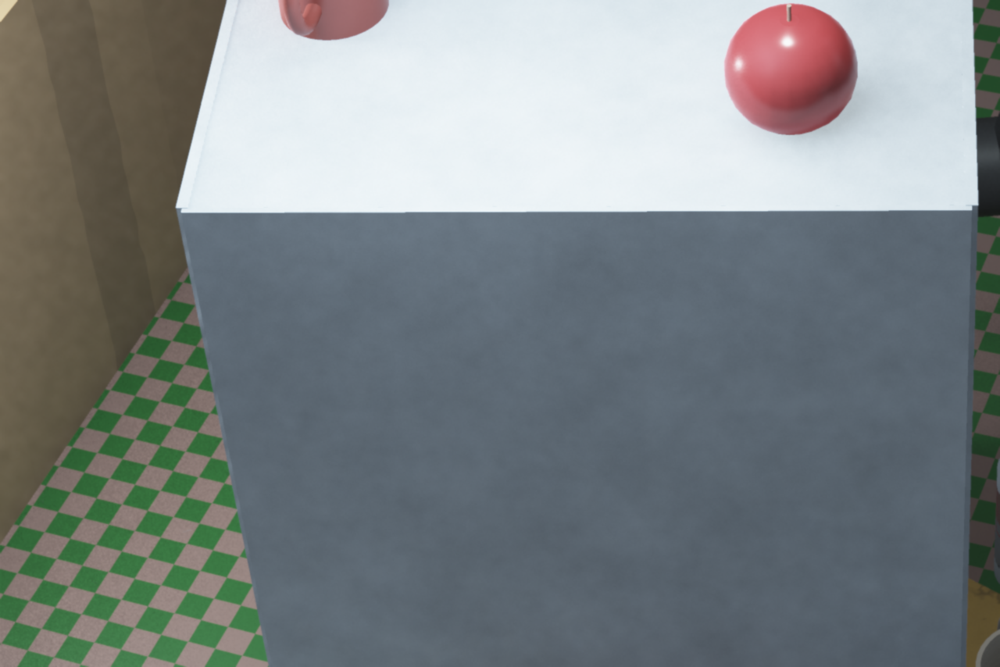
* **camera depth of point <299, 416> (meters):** 1.9
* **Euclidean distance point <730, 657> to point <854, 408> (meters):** 0.2
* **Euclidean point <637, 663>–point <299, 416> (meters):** 0.3
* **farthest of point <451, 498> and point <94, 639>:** point <94, 639>
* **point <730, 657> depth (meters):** 2.0
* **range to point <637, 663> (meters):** 2.0
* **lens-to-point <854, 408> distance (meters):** 1.8
